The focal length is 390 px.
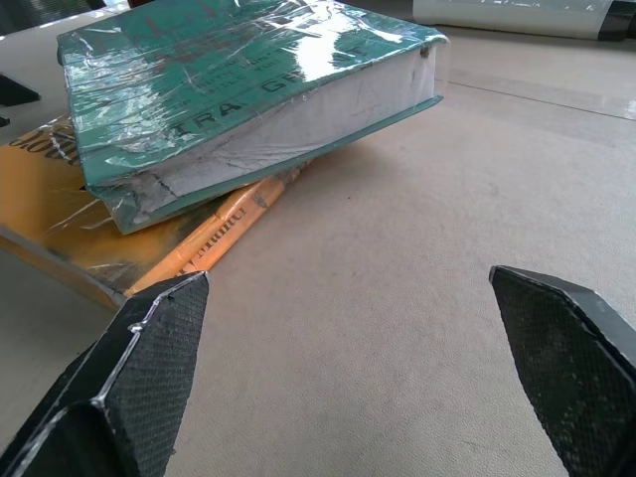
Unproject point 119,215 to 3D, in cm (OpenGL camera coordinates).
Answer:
(-7.3, 0.9, -14.8)

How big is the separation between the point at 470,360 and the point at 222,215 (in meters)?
0.108

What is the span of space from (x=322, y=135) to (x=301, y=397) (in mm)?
115

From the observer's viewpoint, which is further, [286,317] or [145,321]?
[286,317]

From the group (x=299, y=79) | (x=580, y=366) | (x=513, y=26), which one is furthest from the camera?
(x=513, y=26)

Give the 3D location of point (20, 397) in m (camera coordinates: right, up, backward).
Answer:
(-0.102, -0.056, -0.136)

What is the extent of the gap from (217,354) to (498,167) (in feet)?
0.535

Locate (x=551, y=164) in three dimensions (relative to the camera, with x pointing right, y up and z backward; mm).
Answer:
(121, 38, -198)

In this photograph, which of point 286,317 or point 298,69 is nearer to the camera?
point 286,317

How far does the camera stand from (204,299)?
0.098m

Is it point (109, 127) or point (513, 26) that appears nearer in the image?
point (109, 127)

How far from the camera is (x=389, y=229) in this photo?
0.581ft

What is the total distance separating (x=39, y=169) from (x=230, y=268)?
115mm

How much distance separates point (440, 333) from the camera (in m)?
0.136

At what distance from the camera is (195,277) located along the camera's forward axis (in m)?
0.093

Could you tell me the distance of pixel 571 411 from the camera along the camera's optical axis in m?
0.070

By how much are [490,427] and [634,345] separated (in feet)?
0.207

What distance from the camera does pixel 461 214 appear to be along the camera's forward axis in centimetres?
17.8

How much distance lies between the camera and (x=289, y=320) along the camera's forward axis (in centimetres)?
14.8

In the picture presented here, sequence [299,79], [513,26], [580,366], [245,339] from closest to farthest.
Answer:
[580,366], [245,339], [299,79], [513,26]

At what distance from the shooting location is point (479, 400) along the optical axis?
0.386 ft

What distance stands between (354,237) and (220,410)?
3.55 inches

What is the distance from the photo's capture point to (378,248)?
0.169 m
